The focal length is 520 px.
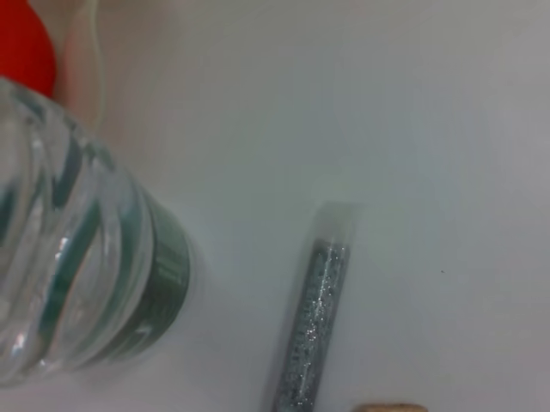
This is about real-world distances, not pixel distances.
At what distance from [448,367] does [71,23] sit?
206 millimetres

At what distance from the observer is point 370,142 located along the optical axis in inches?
8.46

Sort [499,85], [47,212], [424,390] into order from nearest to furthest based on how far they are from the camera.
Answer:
[47,212], [424,390], [499,85]

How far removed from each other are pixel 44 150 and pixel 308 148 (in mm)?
137

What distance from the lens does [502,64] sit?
0.723ft

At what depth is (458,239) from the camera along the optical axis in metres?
0.205

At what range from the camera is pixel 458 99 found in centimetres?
21.8

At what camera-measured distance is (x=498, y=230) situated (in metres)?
0.206

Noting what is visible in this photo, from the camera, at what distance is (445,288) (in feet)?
0.661

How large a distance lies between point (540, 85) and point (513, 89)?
11 millimetres

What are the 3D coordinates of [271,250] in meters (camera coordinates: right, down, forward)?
(0.001, 0.017, 0.206)

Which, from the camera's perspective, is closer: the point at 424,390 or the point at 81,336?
the point at 81,336

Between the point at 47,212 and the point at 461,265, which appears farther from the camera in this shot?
the point at 461,265

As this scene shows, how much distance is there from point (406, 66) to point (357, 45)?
22 mm

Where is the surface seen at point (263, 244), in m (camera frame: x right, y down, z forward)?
(-0.002, 0.014, 0.207)

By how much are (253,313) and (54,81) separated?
0.412 feet

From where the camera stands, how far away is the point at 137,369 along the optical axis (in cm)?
19.8

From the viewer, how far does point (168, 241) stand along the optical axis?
5.88 inches

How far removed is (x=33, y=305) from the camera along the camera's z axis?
0.297ft

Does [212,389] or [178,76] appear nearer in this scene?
[212,389]

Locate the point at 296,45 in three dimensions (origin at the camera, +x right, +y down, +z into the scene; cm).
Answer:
(1.1, -6.9, 22.5)

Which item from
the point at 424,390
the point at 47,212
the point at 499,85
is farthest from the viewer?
the point at 499,85

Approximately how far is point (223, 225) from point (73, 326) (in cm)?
10.9
